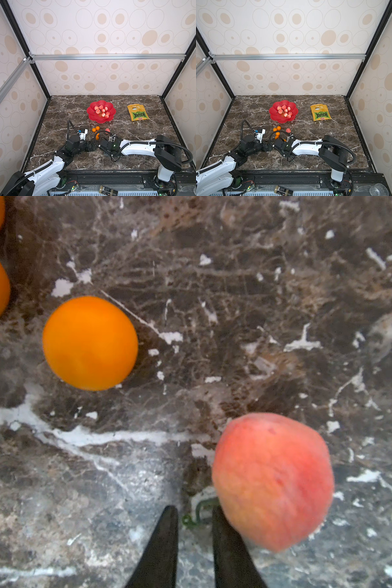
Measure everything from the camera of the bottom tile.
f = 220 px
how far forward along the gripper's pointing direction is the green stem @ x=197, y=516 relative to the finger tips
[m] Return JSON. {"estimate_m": 0.008}
